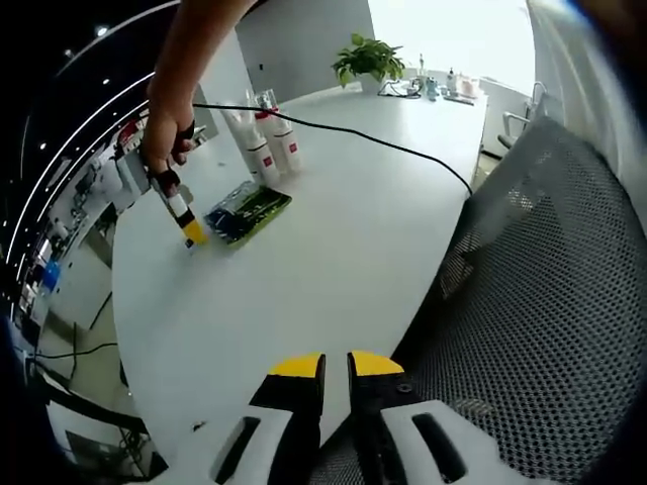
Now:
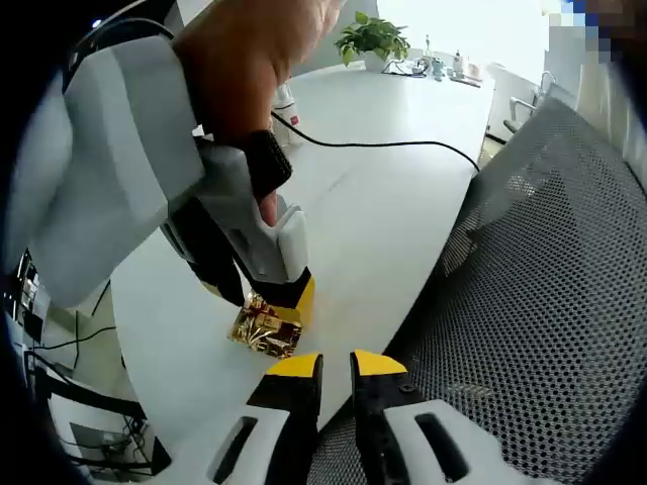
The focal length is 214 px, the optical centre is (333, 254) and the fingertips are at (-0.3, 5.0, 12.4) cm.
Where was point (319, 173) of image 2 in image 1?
[318, 200]
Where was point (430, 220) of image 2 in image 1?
[427, 239]
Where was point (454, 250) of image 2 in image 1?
[451, 273]
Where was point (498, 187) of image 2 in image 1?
[491, 208]
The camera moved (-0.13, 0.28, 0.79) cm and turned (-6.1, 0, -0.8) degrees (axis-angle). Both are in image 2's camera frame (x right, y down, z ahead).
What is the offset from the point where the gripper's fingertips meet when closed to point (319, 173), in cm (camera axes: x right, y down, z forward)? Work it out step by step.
Same point in image 1: (318, 200)
Lens distortion: small
Corrected for the turn = (318, 200) rotated by (6.1, 0, 0.8) degrees = (318, 175)
Parallax in y = 175 - 173 = 2 px, too small to triangulate
Depth by eye: about 28.2 cm
Right of the camera: about -1.9 cm
Down from the camera: about -11.4 cm
Offset = (right, down, depth) - fingertips = (-1.9, -11.4, 28.2) - (-0.3, 5.0, 12.4) = (-1.6, -16.4, 15.8) cm
Between the fingers? no
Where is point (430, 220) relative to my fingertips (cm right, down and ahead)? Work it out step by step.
Same point in image 1: (427, 239)
Lens distortion: small
Corrected for the turn = (427, 239) rotated by (6.1, 0, 0.8) degrees = (429, 217)
Parallax in y = 217 - 220 = -3 px, too small to triangulate
Depth by eye: about 20.6 cm
Right of the camera: about 10.2 cm
Down from the camera: about -3.6 cm
Offset = (right, down, depth) - fingertips = (10.2, -3.6, 20.6) - (-0.3, 5.0, 12.4) = (10.5, -8.6, 8.2) cm
Between the fingers? no
